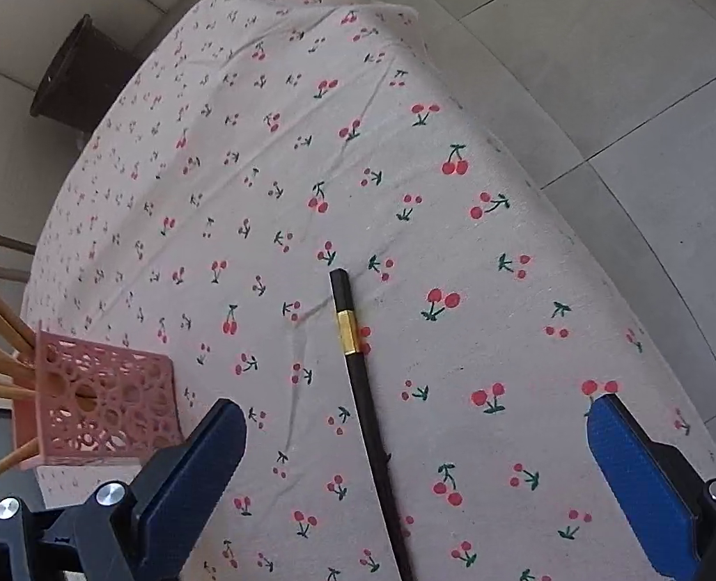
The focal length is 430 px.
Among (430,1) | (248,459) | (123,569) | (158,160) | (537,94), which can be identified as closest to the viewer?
(123,569)

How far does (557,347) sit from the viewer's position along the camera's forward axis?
0.482 feet

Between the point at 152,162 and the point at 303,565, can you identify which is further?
the point at 152,162

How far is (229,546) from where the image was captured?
0.214m

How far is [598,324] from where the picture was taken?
0.141m

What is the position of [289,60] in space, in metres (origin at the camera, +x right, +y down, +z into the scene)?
(-0.052, -0.158, 0.265)

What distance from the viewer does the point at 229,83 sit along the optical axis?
283 mm

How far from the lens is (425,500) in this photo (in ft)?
0.534

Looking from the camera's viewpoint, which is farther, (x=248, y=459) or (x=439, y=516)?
(x=248, y=459)

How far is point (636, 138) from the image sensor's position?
14.41 inches

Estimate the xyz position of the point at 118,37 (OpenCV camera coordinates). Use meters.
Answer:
(-0.666, -0.654, 0.864)

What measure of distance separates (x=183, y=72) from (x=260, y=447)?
1.058ft

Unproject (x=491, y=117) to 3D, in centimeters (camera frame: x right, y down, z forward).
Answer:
(15.3, -20.5, 46.0)

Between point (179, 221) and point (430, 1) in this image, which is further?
point (430, 1)

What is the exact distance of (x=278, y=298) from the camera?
223 mm

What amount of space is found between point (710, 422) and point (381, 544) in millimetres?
336

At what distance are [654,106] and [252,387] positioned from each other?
476 mm

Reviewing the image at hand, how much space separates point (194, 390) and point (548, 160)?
1.320 feet

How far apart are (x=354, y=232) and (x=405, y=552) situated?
0.150 m

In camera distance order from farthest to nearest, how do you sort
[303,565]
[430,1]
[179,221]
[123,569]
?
1. [430,1]
2. [179,221]
3. [303,565]
4. [123,569]

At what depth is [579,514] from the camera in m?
0.129

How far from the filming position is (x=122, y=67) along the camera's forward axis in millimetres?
772

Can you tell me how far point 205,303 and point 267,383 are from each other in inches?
2.85
